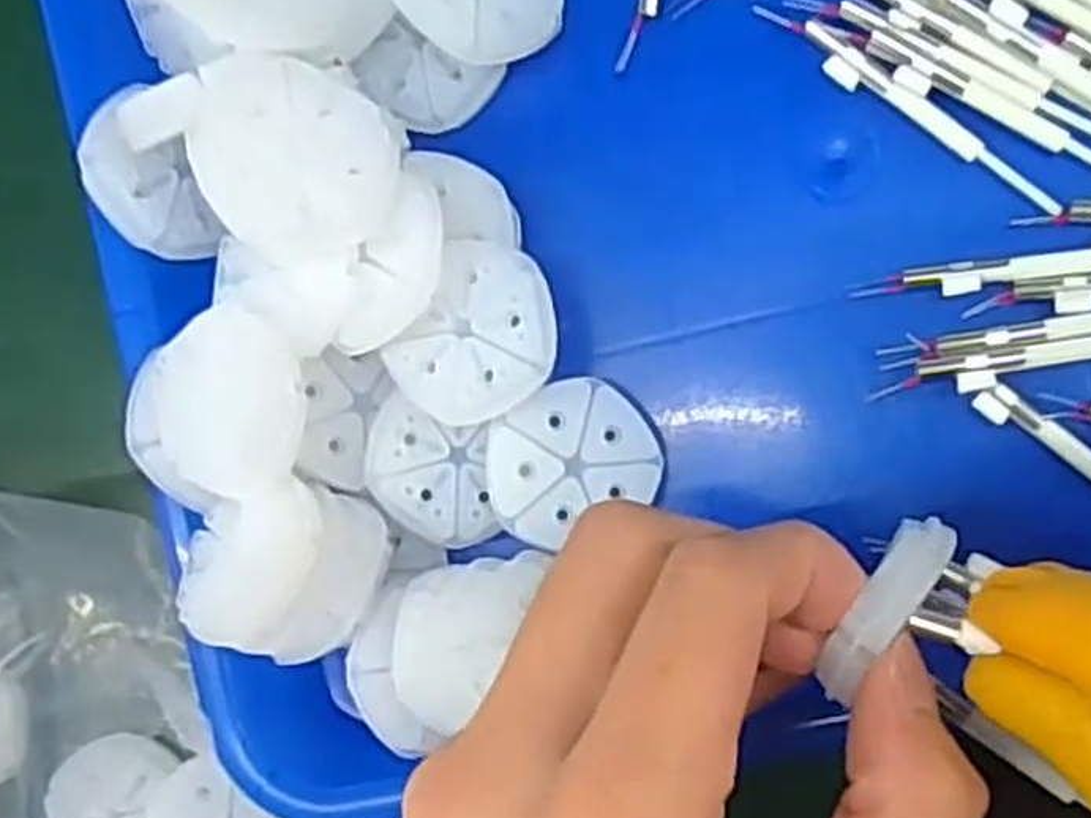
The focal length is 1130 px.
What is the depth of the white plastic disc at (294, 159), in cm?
22.5
